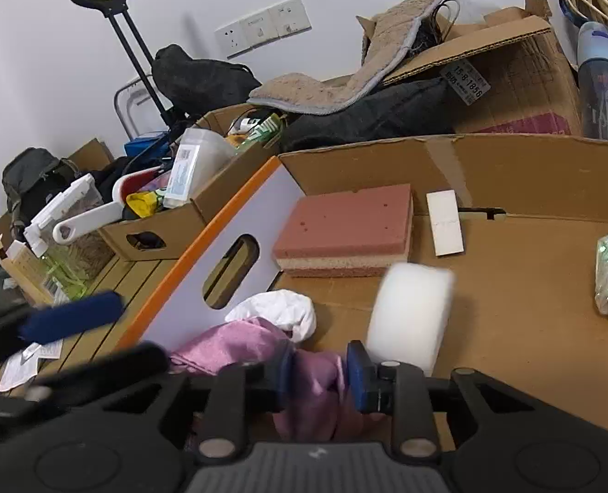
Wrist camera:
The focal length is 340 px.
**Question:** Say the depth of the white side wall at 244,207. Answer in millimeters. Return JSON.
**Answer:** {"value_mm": 264}

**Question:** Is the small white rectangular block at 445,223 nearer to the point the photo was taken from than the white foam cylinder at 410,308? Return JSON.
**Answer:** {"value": false}

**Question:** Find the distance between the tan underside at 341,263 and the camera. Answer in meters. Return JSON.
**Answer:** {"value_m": 0.242}

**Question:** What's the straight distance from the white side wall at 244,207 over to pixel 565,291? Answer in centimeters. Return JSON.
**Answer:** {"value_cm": 23.9}

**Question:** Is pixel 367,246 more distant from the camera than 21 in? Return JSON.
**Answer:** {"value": false}

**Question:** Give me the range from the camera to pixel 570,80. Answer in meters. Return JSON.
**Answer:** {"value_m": 0.272}

